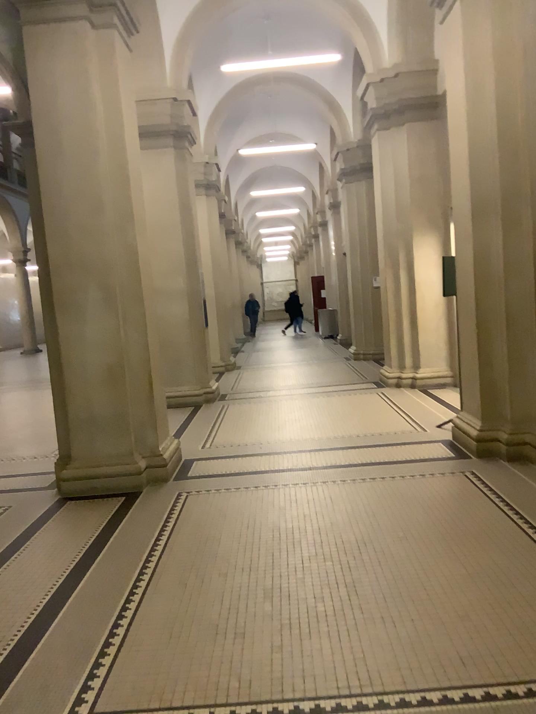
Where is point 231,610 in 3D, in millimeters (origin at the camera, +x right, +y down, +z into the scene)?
(-174, 1298, 2928)

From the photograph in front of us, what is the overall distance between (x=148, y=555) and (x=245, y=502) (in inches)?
39.7

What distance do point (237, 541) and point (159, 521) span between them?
736 mm

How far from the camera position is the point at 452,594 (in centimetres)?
293

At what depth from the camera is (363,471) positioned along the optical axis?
16.3 ft

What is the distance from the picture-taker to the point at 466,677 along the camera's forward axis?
231 centimetres

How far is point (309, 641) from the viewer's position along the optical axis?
2621mm

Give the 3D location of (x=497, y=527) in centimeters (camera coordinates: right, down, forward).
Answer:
(143, 111, 366)

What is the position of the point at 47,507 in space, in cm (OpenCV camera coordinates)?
(-173, 125, 466)

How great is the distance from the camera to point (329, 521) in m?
3.97

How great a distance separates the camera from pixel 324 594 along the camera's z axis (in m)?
3.02

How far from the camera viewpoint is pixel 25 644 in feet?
9.10

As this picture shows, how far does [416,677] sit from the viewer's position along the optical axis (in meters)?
2.34

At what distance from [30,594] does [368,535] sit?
200 cm

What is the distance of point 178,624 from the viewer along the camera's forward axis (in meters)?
2.84
